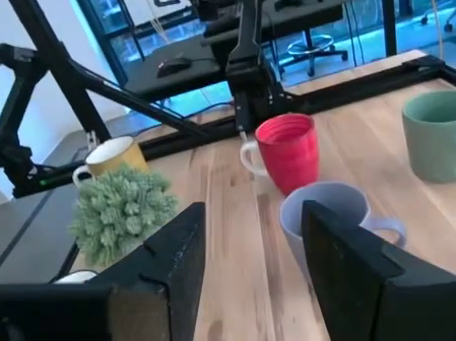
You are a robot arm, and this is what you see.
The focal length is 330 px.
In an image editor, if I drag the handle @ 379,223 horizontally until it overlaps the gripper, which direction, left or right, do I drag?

Left.

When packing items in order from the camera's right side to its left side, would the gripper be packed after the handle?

Yes.

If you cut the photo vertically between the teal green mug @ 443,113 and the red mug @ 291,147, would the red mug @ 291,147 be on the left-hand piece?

Yes.

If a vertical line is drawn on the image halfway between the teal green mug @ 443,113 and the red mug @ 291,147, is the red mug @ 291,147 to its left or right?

Left.

